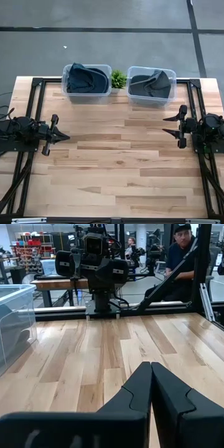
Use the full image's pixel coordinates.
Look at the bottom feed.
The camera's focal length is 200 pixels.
Prompt: What's the distance from my viewpoint to point (92, 403)?
[a] 57.5 centimetres
[b] 20.4 centimetres
[c] 34.2 centimetres
[d] 12.1 centimetres
Response: [c]

Prompt: What's the distance from my viewpoint to point (157, 381)?
[a] 12.9 centimetres
[b] 8.4 centimetres
Response: [b]

Prompt: What's the distance from my viewpoint to point (193, 376)?
[a] 8.4 centimetres
[b] 83.3 centimetres
[c] 38.8 centimetres
[d] 18.0 centimetres
Response: [c]

Prompt: What's the distance from my viewpoint to point (40, 392)?
[a] 67.3 centimetres
[b] 38.0 centimetres
[c] 21.4 centimetres
Response: [b]

